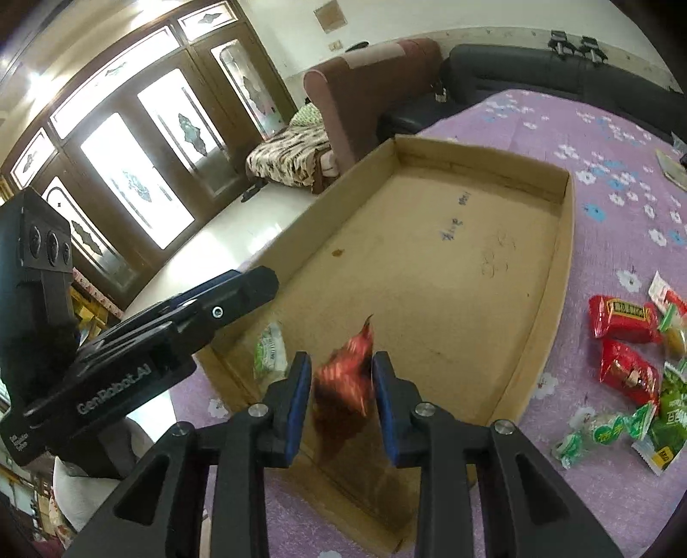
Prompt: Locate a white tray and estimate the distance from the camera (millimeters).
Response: The camera can't see the white tray from here.

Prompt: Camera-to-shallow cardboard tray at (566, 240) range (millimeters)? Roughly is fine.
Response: I'd estimate 137 millimeters.

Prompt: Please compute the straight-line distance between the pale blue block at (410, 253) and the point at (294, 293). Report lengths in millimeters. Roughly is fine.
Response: No pale blue block in view, so I can't say.

